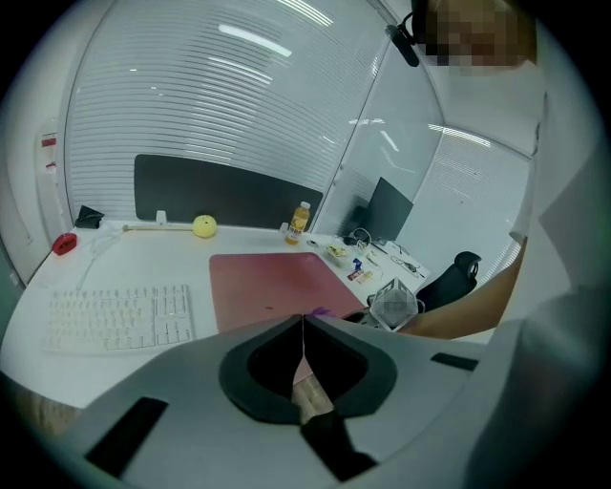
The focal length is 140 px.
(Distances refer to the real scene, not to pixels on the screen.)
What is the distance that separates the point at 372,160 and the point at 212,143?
861 mm

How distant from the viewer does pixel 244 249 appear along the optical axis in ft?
1.624

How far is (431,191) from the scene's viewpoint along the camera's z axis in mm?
1184

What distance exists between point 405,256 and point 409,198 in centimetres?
61.1

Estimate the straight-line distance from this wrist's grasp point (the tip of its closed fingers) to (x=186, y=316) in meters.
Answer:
0.260

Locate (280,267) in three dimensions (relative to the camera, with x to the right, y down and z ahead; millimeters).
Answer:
(-77, 75, 484)

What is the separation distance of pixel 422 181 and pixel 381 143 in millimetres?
966

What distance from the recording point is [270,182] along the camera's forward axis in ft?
1.802

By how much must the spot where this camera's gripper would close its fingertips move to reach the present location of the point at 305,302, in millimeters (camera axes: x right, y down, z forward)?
(1, 108, 286)

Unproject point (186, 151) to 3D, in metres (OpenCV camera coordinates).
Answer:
(-0.387, -0.315, 0.351)

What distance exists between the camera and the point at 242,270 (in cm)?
40.8

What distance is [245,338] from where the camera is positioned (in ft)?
0.223

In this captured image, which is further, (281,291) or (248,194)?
(248,194)

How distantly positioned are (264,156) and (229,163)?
0.138 m

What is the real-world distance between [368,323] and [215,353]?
0.926 ft

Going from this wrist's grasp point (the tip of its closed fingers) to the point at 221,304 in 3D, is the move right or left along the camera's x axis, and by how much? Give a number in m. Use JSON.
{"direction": "left", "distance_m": 0.195}

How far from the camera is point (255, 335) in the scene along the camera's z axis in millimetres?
72

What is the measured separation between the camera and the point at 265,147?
0.481 metres

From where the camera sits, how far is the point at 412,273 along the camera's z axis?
3.088 feet

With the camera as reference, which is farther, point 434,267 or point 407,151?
point 434,267

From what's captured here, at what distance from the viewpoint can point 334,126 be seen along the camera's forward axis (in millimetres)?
548

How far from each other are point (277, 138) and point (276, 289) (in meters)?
0.547

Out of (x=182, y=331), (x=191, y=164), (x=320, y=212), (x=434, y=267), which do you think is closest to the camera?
(x=182, y=331)

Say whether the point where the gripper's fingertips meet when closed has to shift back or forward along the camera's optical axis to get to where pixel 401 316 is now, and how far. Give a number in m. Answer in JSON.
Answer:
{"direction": "forward", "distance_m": 0.102}

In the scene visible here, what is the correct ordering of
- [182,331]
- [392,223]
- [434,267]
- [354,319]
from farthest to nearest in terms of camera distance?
[434,267]
[392,223]
[354,319]
[182,331]

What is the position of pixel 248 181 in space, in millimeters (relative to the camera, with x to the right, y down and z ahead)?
(-207, -244, 506)

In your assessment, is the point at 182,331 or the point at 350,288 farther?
the point at 350,288
